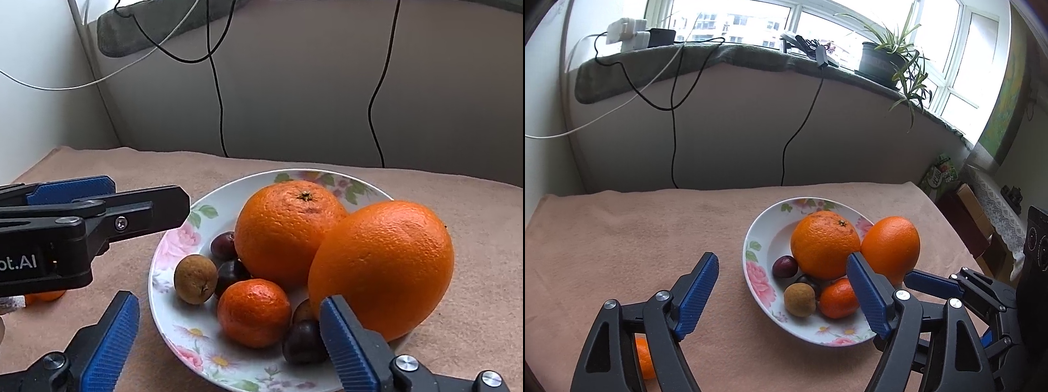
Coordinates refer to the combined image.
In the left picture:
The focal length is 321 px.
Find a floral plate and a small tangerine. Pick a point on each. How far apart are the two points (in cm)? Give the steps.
Floral plate: at (167, 329), depth: about 17.1 cm
Small tangerine: at (254, 314), depth: about 16.0 cm
Gap in the image plane: about 4.9 cm
Depth gap = 17.1 - 16.0 = 1.1 cm
Distance = sqrt(gap in the image plane^2 + depth gap^2) = sqrt(4.9^2 + 1.1^2) = 5.0 cm
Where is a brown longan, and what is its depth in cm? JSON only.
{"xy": [195, 278], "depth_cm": 18.4}
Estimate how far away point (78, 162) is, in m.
0.434
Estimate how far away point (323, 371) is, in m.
0.141
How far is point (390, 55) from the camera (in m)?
0.319
